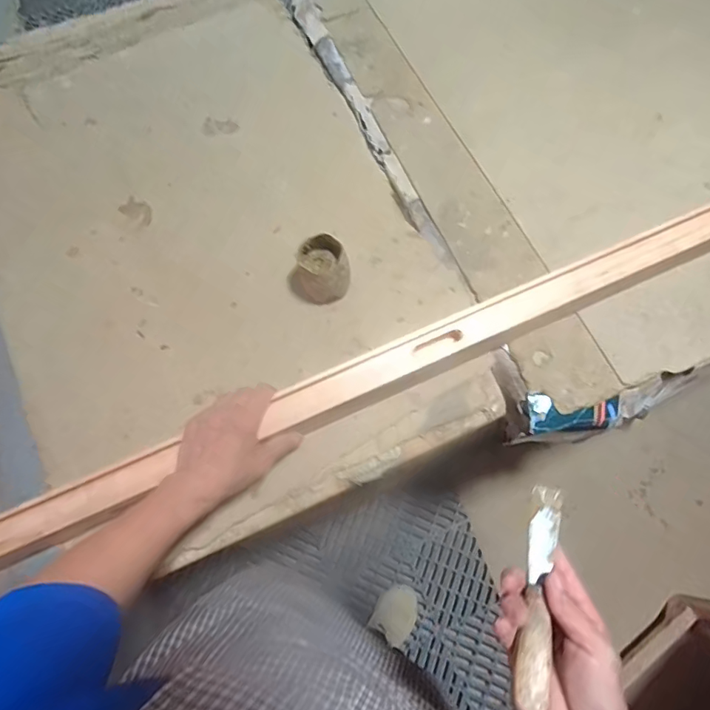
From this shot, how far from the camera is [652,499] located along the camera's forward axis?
121.5cm

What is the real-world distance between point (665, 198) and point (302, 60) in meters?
0.60

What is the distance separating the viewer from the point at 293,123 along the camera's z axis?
73.1 cm

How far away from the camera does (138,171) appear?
72.1 cm

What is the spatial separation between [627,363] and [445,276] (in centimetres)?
24.5

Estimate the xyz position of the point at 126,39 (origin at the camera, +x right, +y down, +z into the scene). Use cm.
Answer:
(-40.4, -56.1, 84.9)

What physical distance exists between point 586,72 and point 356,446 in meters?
0.67

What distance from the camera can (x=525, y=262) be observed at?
610 mm

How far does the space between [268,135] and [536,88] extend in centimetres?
41.9

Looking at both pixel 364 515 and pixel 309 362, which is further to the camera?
pixel 364 515

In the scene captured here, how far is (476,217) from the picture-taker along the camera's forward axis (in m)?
0.64

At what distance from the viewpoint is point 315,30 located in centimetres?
80.6

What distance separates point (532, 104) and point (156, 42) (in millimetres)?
653

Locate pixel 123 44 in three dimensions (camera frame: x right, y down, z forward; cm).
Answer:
(-40.9, -55.1, 84.8)

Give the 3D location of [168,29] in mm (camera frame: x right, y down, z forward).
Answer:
(-327, -573, 839)

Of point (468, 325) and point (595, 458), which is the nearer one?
point (468, 325)

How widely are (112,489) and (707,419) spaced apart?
144.4 centimetres

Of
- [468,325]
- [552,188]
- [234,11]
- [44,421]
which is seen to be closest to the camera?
[468,325]

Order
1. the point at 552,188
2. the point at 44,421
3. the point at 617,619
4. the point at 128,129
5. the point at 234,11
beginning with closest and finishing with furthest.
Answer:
the point at 44,421
the point at 552,188
the point at 128,129
the point at 234,11
the point at 617,619

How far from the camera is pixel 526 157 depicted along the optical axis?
26.46 inches

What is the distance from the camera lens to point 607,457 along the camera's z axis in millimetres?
1256

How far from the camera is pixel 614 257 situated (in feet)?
1.77

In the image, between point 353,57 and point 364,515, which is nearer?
point 353,57
